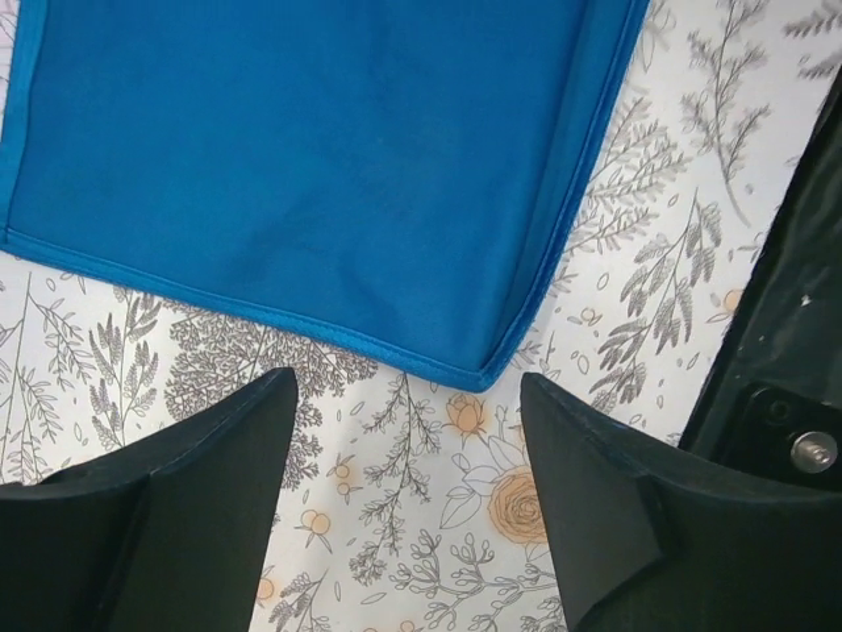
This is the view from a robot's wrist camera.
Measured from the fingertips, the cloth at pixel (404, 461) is 11.5 cm away.
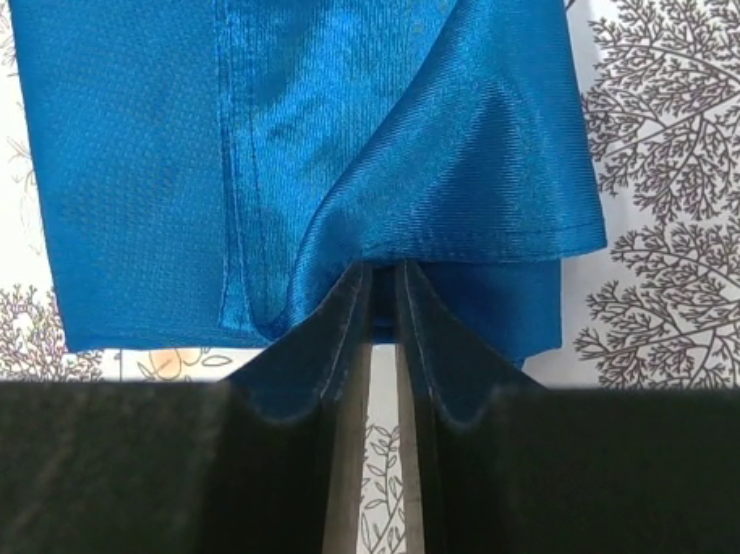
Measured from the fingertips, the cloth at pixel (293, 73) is 5.5 cm away.
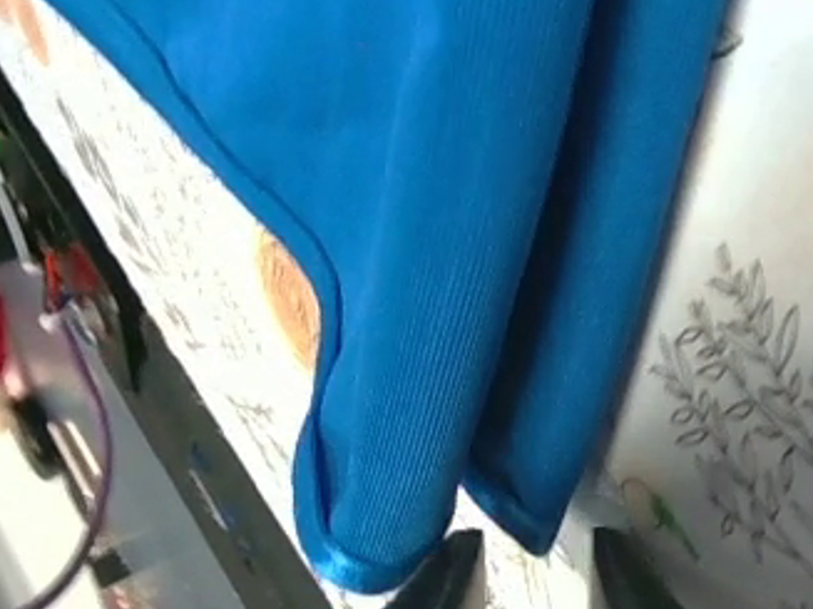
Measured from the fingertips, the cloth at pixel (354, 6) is 8.3 cm away.
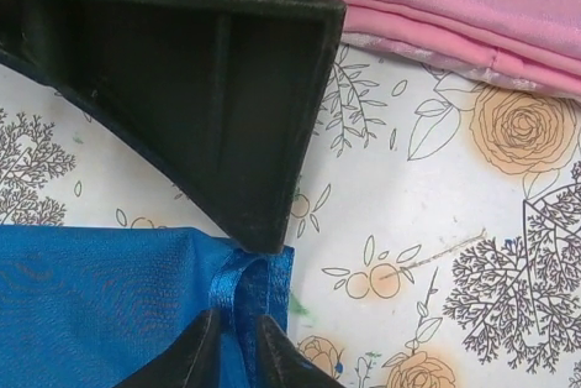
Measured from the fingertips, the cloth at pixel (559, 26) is 14.4 cm away.
